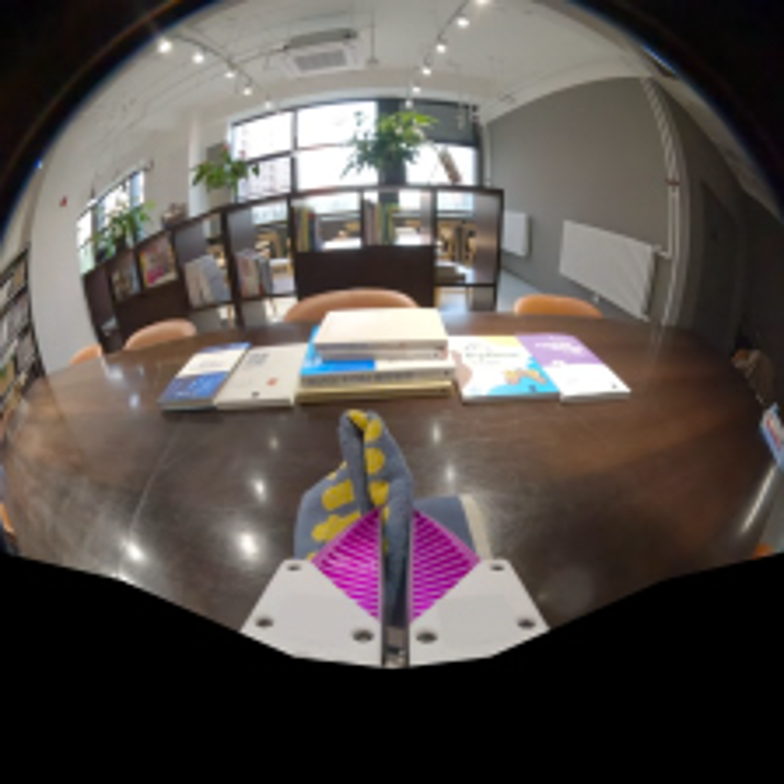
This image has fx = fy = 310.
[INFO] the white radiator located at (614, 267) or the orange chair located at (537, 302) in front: the orange chair
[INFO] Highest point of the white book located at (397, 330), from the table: 89 mm
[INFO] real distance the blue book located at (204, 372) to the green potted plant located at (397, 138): 1435 mm
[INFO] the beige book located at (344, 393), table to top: 22 mm
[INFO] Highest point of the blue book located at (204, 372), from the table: 33 mm
